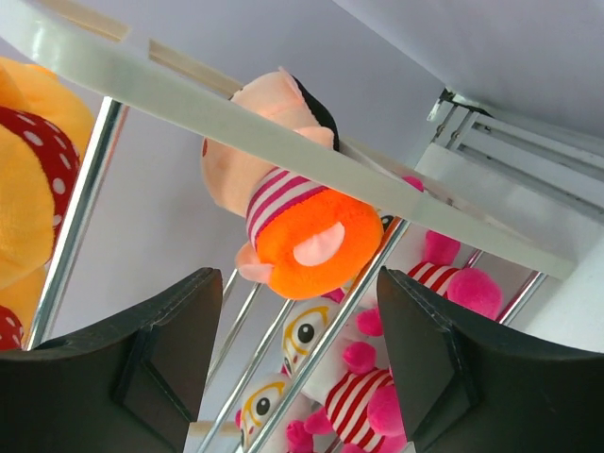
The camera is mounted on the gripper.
Measured from the camera, pixel x=595, y=345 is 11.0 inches away.
Comparing how far pixel x=185, y=347 and pixel x=250, y=430 are from the camera, the farther is pixel x=250, y=430.
In this image, the depth of pixel x=241, y=114 is roughly 6.2 inches.
